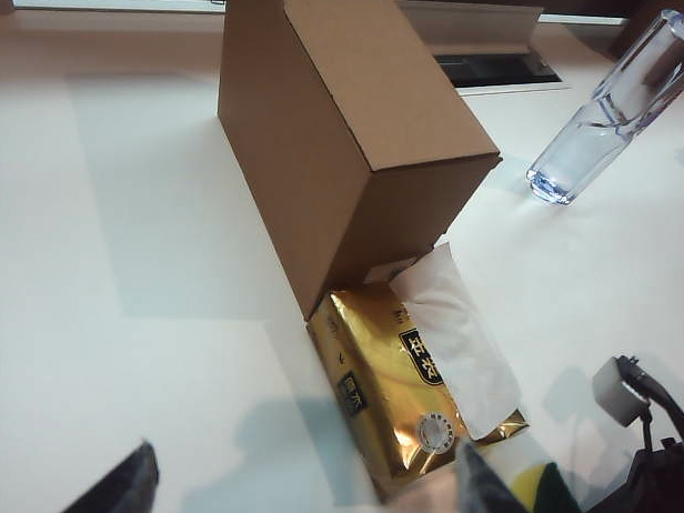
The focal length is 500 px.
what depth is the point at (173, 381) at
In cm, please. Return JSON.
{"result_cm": 34}
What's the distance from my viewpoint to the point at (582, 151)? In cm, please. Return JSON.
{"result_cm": 52}
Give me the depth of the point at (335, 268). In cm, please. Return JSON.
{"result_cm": 34}
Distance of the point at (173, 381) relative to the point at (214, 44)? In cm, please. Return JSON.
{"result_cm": 38}
